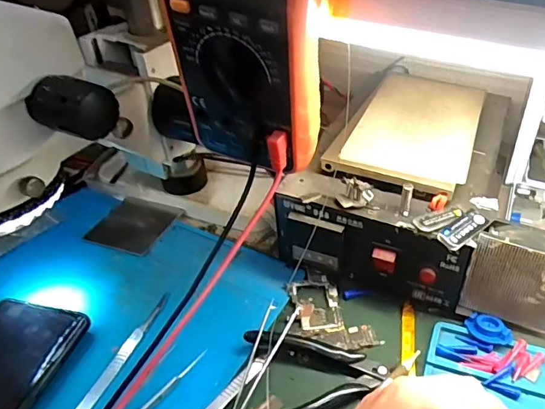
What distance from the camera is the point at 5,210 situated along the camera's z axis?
31.3 cm

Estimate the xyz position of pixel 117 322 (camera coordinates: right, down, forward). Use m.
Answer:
(-0.117, 0.094, 0.408)

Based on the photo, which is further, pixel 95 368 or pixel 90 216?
pixel 90 216

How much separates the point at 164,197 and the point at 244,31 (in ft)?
0.888

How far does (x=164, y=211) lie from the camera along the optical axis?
0.502 metres

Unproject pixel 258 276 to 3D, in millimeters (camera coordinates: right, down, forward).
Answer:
(-8, 63, 426)

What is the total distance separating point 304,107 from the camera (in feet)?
0.943

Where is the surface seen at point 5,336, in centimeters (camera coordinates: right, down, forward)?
(-18.8, 9.7, 39.3)

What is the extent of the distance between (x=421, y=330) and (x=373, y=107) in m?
0.211

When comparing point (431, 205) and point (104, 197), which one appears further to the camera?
point (104, 197)

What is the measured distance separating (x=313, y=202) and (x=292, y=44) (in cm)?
14.5

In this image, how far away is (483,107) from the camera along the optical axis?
43.1 centimetres

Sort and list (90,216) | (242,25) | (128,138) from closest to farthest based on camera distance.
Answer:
(242,25), (128,138), (90,216)

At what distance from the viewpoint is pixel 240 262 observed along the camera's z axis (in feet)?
1.404

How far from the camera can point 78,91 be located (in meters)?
0.278

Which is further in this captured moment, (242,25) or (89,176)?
(89,176)

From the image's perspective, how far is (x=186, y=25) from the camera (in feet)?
0.910

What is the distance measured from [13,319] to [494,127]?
0.434 meters

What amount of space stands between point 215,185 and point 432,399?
330 millimetres

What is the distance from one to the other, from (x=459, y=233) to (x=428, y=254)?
0.104ft

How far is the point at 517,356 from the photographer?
0.328 metres

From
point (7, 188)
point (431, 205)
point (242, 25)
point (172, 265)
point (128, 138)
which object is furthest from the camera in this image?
point (172, 265)

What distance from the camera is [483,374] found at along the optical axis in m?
0.323
